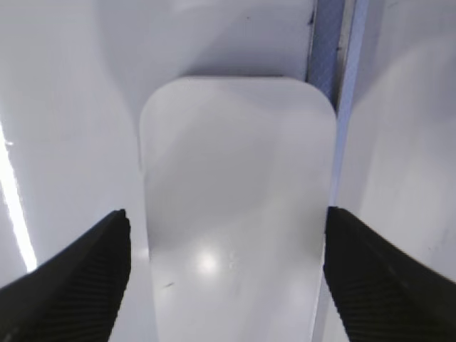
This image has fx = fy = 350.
wrist cam: the eraser at 235,157 above or below the jaws' center line, how far
(Unit: cm)
Up: 2.5cm.

sideways offset the eraser at 235,157 vs gripper
(Unit: cm)
Right: 0.3cm.

